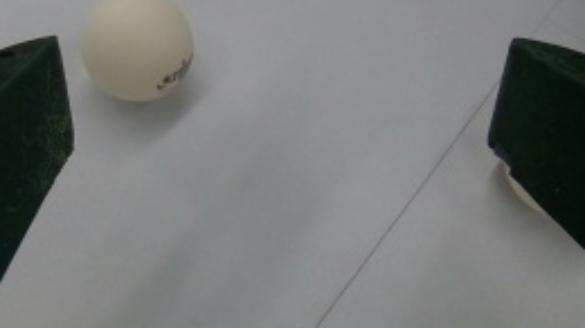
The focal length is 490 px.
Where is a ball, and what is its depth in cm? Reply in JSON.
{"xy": [138, 39], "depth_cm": 16.2}
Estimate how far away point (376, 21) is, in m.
0.220
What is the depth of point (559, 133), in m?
0.080
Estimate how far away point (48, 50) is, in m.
0.090
